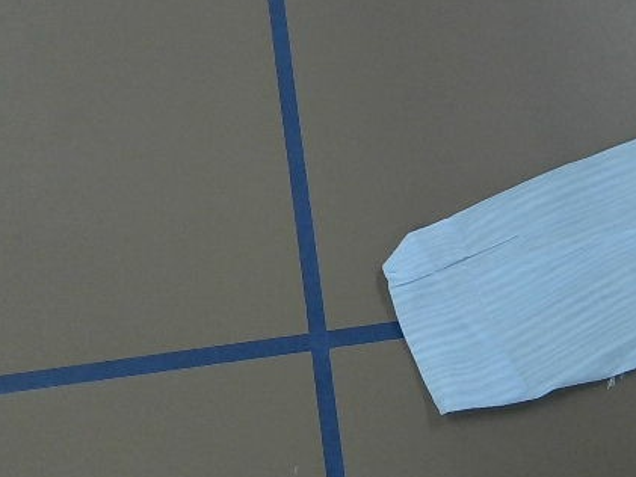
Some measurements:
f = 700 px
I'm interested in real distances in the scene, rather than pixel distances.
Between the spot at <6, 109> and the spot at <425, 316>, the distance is 27.6 cm.
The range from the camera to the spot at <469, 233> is 40.2 cm.
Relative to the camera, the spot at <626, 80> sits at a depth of 42.0 cm.
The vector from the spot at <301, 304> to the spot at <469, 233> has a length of 10.5 cm.
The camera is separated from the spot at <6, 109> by 43.0 cm.
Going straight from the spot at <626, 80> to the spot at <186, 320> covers 29.9 cm.
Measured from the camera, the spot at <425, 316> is 39.2 cm away.
